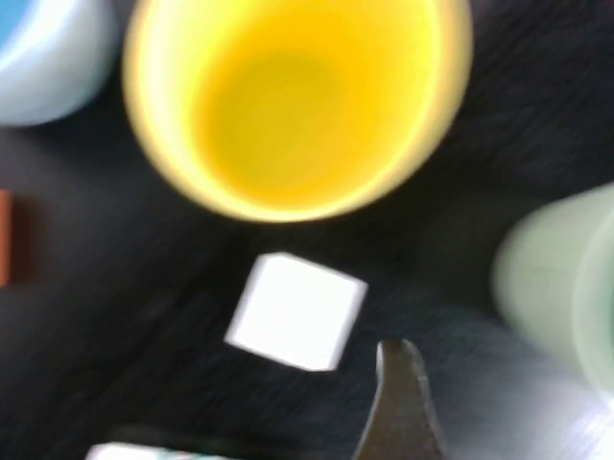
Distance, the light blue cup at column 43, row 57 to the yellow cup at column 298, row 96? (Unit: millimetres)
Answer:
Straight line: 91 mm.
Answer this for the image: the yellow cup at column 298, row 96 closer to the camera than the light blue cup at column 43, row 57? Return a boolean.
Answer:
False
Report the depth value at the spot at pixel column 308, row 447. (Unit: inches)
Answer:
Estimated at 9.1 in.
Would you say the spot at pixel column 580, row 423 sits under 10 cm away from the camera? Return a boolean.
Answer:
False
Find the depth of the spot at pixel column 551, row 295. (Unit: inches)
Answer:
Roughly 7.2 in.
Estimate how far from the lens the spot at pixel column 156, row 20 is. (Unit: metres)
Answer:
That's 0.147 m.
